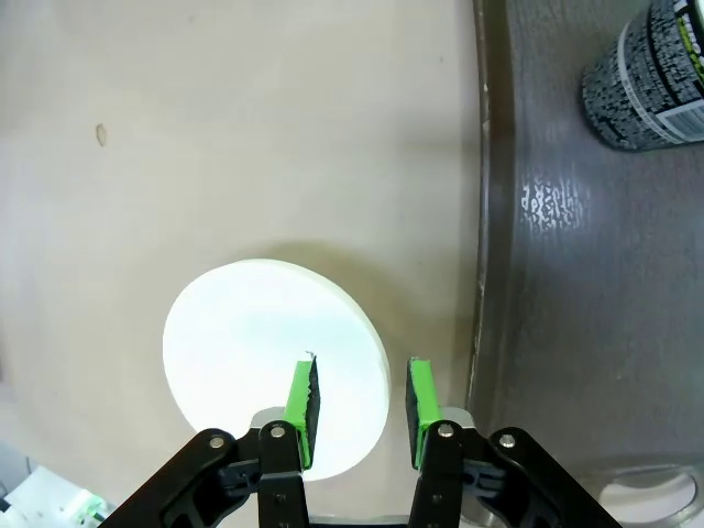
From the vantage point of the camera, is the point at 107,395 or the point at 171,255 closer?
the point at 171,255

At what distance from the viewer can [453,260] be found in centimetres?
19.0

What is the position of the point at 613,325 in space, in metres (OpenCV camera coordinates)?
(0.132, 0.027, 0.176)

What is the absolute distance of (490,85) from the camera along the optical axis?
0.165 meters

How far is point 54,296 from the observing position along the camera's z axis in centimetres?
26.1

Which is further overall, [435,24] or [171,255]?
[171,255]

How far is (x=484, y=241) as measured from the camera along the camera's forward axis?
0.603 feet

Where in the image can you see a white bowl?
(270, 356)

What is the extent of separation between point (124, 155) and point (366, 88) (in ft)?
0.515

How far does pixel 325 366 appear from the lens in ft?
0.534

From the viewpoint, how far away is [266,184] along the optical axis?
0.200 meters

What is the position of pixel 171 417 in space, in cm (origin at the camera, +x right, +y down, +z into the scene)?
(-13.6, 10.6, 25.7)

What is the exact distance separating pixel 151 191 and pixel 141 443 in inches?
8.13

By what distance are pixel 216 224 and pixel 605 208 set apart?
0.203 metres

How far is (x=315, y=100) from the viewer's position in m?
0.185

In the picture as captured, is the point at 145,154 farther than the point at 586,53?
Yes

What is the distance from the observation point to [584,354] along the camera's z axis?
18.3 cm

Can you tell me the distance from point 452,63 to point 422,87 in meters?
0.019
